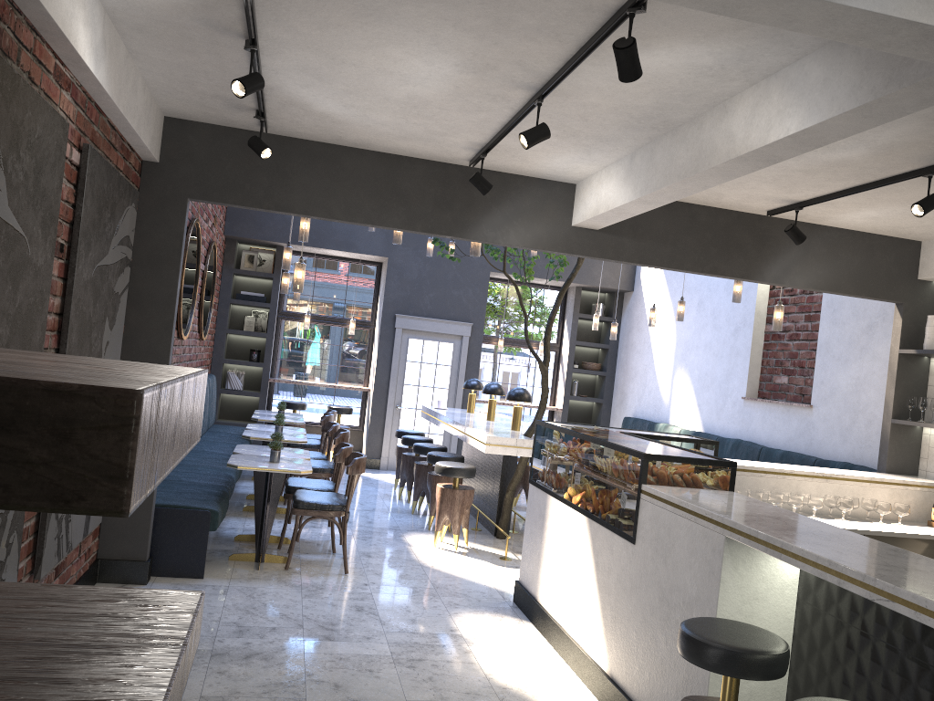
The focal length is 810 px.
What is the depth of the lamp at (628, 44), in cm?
289.0
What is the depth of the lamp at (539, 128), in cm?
395.8
